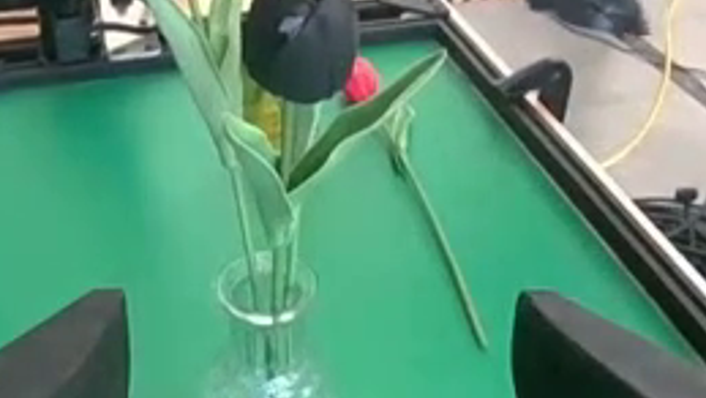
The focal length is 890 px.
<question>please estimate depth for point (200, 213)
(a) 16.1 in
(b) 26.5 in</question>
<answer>(b)</answer>
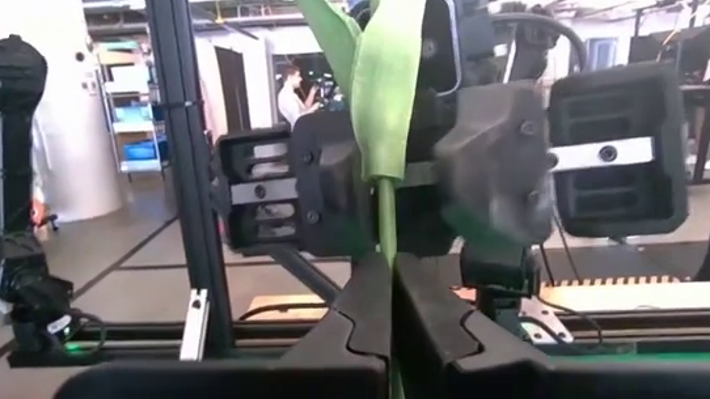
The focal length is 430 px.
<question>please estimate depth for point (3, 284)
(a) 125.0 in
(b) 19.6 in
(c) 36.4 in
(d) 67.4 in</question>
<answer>(b)</answer>
